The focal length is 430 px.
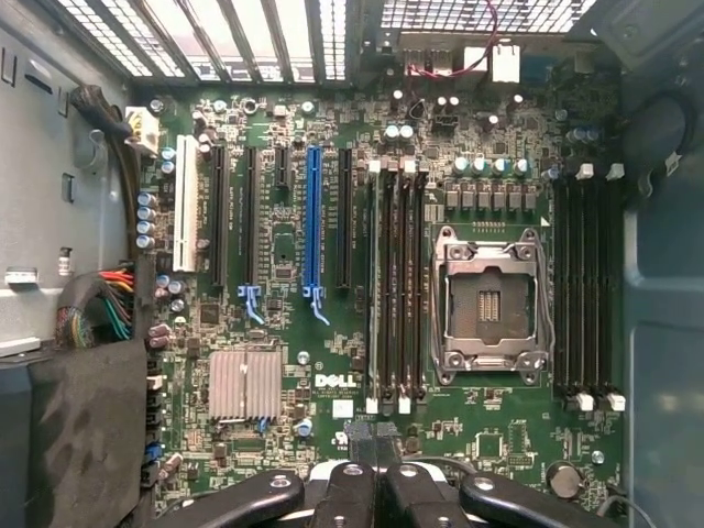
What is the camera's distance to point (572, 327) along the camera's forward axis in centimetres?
28.5

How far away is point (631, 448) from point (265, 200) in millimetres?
293

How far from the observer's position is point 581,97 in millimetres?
296

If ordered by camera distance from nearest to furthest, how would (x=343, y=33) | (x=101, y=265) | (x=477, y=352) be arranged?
1. (x=343, y=33)
2. (x=101, y=265)
3. (x=477, y=352)

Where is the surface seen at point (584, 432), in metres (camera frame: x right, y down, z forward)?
(0.157, 0.110, 0.289)

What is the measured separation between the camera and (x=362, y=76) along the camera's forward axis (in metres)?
0.293

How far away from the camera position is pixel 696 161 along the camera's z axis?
23.6 centimetres

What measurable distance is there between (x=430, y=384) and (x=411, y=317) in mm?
47

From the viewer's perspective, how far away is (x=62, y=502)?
185 millimetres

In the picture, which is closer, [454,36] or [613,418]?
[454,36]

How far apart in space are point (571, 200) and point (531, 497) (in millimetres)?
252

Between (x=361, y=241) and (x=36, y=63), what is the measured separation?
19.5cm

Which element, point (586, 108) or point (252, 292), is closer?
point (252, 292)

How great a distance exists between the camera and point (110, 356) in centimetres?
22.1

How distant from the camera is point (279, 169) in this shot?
28.0 cm

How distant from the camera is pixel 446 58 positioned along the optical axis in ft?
0.912

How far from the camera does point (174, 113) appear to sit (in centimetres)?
29.0

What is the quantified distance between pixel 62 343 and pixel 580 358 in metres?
0.305

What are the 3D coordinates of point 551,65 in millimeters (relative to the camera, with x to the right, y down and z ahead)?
(135, -137, 289)

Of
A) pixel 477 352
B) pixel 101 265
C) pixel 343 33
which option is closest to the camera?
pixel 343 33

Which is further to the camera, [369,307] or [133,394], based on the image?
[369,307]

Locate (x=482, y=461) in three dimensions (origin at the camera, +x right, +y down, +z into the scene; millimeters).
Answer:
(87, 128, 286)

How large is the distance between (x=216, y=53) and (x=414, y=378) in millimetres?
234
